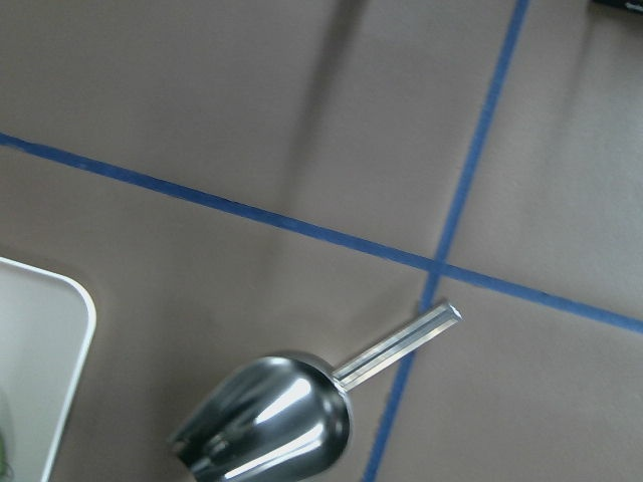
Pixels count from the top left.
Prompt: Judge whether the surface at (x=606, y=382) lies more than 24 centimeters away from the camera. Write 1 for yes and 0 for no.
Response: 1

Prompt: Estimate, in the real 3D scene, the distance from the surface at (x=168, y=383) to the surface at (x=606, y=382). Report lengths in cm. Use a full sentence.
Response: The estimated distance from the surface at (x=606, y=382) to the surface at (x=168, y=383) is 35.0 centimeters.

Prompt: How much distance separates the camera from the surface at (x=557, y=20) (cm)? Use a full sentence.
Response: From the look of it, the surface at (x=557, y=20) is 36.2 centimeters from the camera.

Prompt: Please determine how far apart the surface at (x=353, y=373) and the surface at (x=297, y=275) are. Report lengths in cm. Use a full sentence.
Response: The surface at (x=353, y=373) and the surface at (x=297, y=275) are 8.8 centimeters apart.

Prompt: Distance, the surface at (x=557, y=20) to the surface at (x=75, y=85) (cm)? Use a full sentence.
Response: Between the surface at (x=557, y=20) and the surface at (x=75, y=85), the distance is 38.0 centimeters.

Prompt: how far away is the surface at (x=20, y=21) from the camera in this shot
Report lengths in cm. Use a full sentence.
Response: Seen from the camera, the surface at (x=20, y=21) lies at a depth of 36.0 centimeters.

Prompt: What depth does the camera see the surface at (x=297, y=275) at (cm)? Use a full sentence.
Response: From the viewpoint of this photo, the surface at (x=297, y=275) is 36.7 centimeters away.

